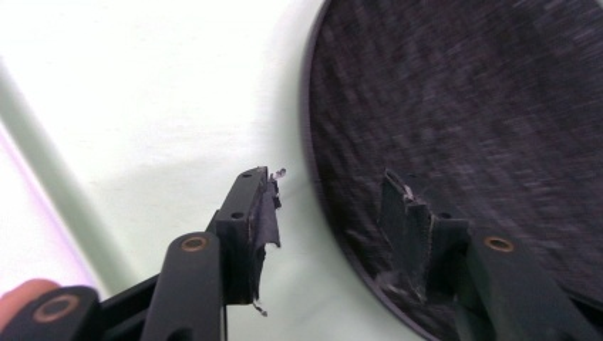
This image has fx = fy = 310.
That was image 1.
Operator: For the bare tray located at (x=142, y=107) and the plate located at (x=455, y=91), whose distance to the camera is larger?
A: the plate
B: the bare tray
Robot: A
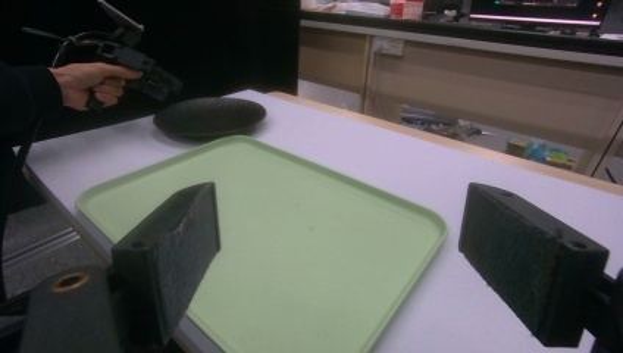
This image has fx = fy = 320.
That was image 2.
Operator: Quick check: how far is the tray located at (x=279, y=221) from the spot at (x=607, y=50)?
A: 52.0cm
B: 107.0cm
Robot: B
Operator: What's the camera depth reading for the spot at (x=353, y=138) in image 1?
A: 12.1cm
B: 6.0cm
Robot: A
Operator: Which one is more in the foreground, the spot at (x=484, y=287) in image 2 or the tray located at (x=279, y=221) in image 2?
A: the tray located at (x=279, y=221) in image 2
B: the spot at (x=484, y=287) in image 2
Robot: B
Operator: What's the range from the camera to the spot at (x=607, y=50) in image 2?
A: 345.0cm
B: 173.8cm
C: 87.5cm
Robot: C
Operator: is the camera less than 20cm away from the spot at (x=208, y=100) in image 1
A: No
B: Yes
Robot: B
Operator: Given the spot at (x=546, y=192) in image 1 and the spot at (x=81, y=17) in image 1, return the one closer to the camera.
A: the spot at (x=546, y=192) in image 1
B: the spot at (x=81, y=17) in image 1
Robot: B
